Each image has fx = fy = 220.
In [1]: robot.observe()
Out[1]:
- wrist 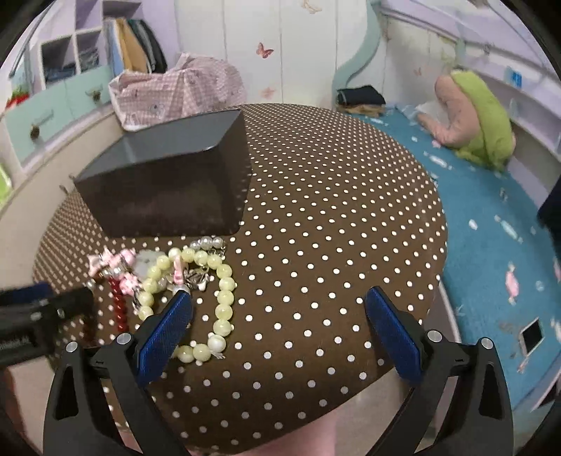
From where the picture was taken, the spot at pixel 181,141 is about 0.125 meters away.
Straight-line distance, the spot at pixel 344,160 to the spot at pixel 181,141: 0.172 meters.
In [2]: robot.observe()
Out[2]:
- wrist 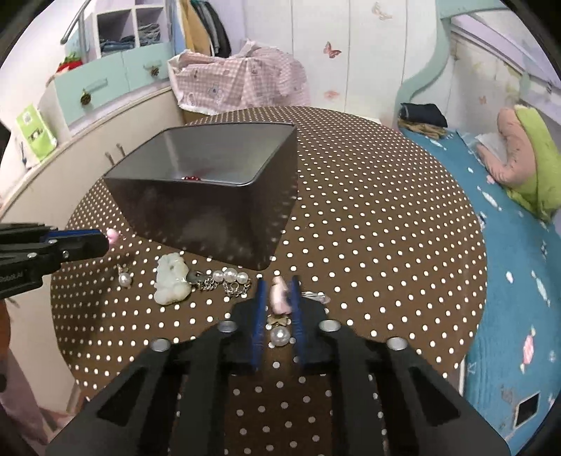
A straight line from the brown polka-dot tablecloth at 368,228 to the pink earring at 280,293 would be 0.093 meters long.
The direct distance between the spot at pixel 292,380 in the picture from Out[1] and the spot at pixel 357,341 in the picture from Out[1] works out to 0.039 meters.
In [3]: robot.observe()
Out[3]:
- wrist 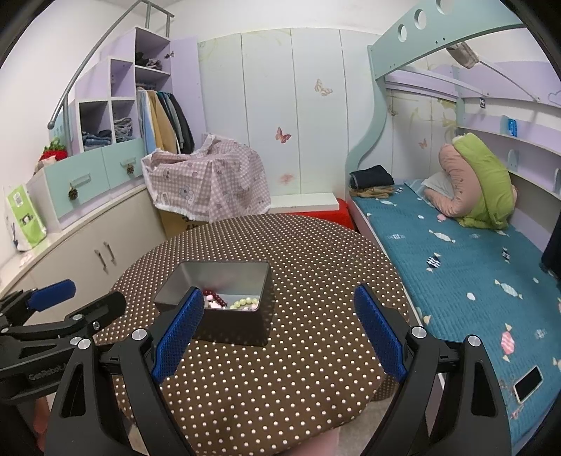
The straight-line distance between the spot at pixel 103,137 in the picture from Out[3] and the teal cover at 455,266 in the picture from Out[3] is 1.851 meters.
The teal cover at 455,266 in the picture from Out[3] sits 0.700 meters from the camera.
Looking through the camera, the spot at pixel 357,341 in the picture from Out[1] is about 0.097 meters away.
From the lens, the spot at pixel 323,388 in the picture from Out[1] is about 0.083 meters away.
